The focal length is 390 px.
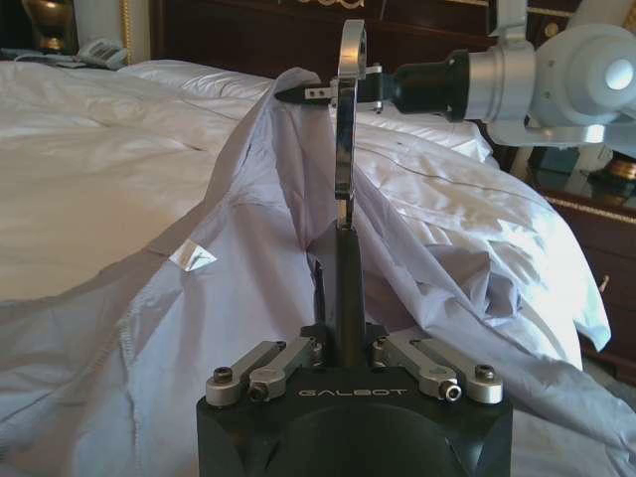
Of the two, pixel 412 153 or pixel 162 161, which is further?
pixel 412 153

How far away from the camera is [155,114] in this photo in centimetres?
104.3

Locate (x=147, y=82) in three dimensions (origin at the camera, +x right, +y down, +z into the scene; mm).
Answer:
(-640, -593, 1441)

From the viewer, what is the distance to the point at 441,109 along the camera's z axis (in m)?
0.386

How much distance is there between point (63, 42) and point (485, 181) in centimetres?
235.8

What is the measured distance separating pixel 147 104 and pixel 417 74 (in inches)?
36.68

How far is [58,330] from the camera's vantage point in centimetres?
30.9

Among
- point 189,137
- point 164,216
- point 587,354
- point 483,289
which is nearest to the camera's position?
point 483,289

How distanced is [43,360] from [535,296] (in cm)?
61.8

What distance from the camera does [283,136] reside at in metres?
0.403

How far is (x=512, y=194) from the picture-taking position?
86.6 centimetres

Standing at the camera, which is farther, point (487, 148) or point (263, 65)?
point (263, 65)

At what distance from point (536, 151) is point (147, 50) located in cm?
203.5

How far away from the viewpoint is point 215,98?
1.212m

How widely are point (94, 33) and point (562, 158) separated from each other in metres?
2.519

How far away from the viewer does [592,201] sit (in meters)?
1.213

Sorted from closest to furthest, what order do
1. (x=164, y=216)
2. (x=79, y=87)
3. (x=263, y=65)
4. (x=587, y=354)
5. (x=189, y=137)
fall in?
(x=164, y=216) → (x=189, y=137) → (x=79, y=87) → (x=587, y=354) → (x=263, y=65)

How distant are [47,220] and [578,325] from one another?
0.922 metres

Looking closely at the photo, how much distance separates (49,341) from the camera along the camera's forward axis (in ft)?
1.006

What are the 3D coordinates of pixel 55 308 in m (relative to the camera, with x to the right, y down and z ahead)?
(-0.217, 0.054, 0.317)

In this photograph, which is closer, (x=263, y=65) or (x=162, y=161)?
(x=162, y=161)

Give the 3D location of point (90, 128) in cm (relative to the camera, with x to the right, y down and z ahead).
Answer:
(-57.8, -28.8, 97.9)

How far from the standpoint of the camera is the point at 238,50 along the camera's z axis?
1.946 metres
